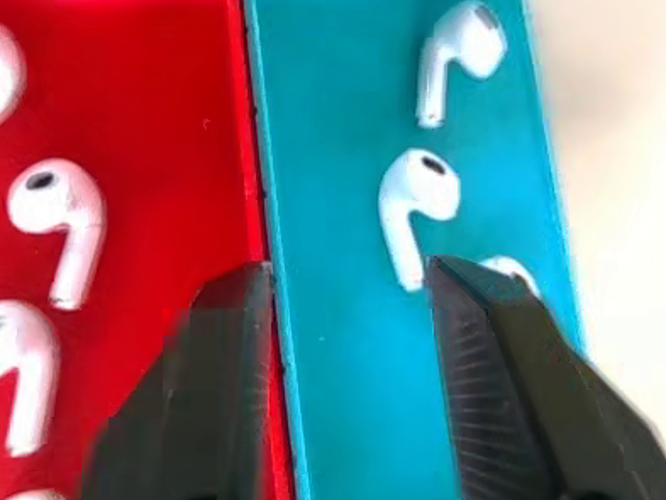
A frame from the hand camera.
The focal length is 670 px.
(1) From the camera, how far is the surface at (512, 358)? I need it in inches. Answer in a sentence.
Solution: The surface at (512, 358) is at a depth of 2.7in.
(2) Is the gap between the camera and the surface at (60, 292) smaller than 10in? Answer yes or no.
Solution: Yes
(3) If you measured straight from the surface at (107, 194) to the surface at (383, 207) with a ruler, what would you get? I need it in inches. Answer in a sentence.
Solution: The 3D distance between the surface at (107, 194) and the surface at (383, 207) comes to 2.9in.
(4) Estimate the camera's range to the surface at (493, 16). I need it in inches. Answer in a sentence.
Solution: The surface at (493, 16) has a depth from the camera of 7.3in.
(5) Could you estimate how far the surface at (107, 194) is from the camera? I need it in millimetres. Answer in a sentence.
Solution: Looking through the camera, the surface at (107, 194) is about 174mm away.
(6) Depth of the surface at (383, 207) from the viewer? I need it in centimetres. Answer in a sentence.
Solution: From where the picture was taken, the surface at (383, 207) is about 17.7cm away.
